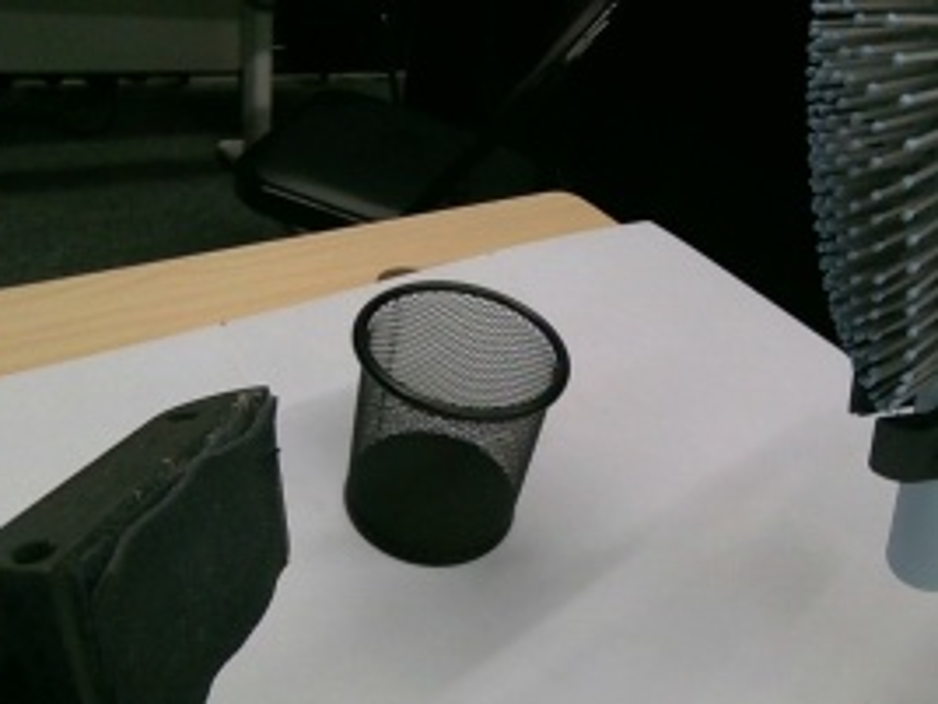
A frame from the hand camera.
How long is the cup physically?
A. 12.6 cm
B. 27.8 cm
A. 12.6 cm
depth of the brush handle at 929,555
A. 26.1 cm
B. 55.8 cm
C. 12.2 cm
A. 26.1 cm
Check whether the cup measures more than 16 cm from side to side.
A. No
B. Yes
A. No
